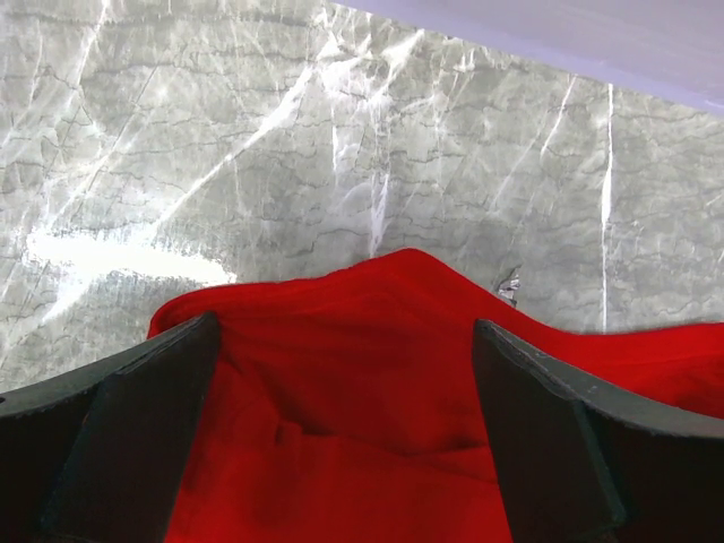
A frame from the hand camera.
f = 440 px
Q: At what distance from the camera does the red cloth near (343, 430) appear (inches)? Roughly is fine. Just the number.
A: 6
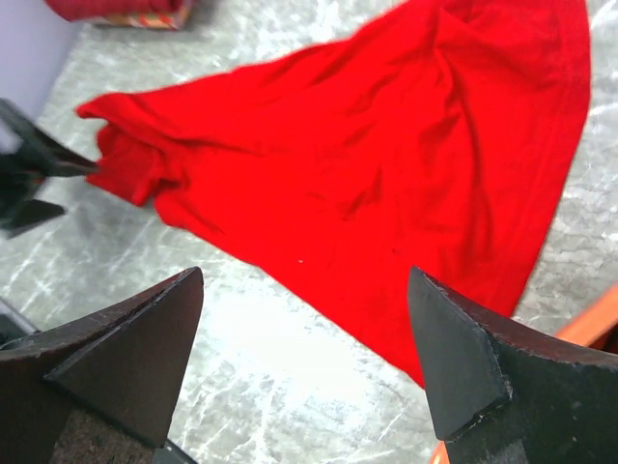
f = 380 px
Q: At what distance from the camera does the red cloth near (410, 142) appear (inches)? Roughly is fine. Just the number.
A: 14
